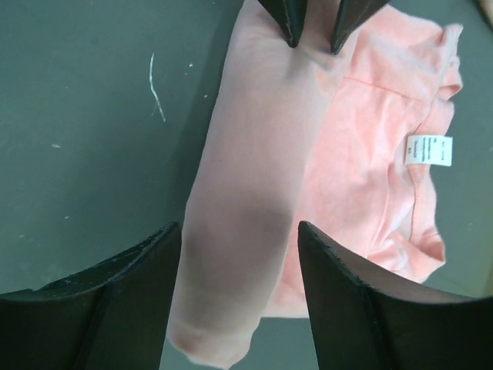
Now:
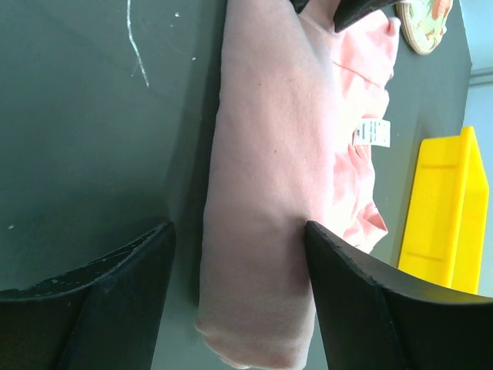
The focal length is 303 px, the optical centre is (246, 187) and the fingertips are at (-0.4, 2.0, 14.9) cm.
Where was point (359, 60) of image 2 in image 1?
[391, 77]
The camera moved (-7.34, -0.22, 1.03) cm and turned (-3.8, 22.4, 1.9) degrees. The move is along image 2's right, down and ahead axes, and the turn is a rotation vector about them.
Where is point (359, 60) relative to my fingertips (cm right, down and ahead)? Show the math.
In image 1: (391, 77)
Lens distortion: small
With the camera's turn undone = (391, 77) rotated by (3.8, -22.4, -1.9) degrees = (261, 63)
Disparity in x = 261 - 359 = -98 px
Pixels from centre = 261 - 246 = 15 px
Depth = (focal length × move right - pixels from centre × move ahead) / disparity = (303 × (-7.34) - 15 × 1.03) / (-98) = (-2224.02 - 15.45) / (-98) = -2239.47 / (-98) = 22.9 cm
Right of the camera = (x - centre x) × depth / focal length = (359 - 246) × 22.9 / 303 = 8.5 cm
Down from the camera = (y - centre y) × depth / focal length = (60 - 187) × 22.9 / 303 = -9.6 cm
From the fingertips = (right, down, depth) - fingertips = (8.5, -9.6, 22.9) - (-0.4, 2.0, 14.9) = (8.9, -11.6, 8.0) cm
Would closing now pinch that exact spot? no
